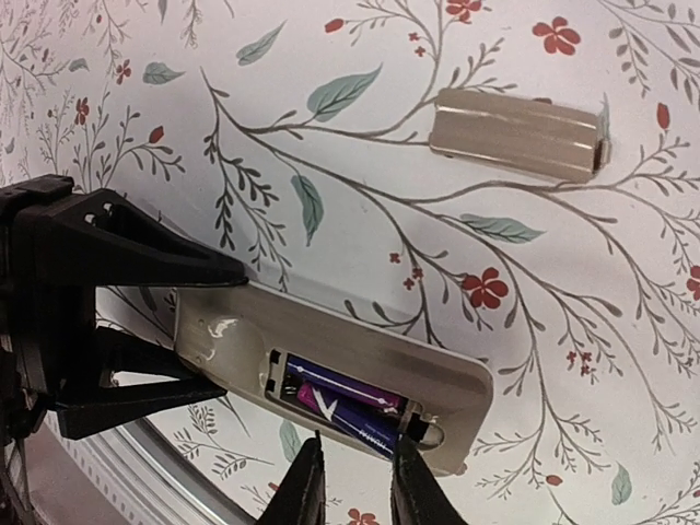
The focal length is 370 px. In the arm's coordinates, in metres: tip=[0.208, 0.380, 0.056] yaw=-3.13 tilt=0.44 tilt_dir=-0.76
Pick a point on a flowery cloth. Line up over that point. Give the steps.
Flowery cloth: pixel (266, 125)
Spot straight below the gripper: (382, 404)
Gap right in the picture ~ -0.051 m
Gap up in the picture ~ 0.101 m
Picture right, in the arm's axes = (cos(yaw), sin(yaw)) = (cos(-3.13), sin(-3.13)) = (-1.000, -0.012)
Picture up, in the arm's axes = (-sin(yaw), cos(yaw)) = (0.012, -1.000)
Move = gap right * picture right + gap up * picture up = -0.051 * (-1.000, -0.012) + 0.101 * (0.012, -1.000) = (0.052, -0.100) m
New position = tip + move = (0.208, 0.380) + (0.052, -0.100) = (0.260, 0.280) m
Length of the move = sqrt(0.052**2 + (-0.100)**2) = 0.113 m
Lined up before the move (within 0.02 m)? 0.113 >= 0.02, so no
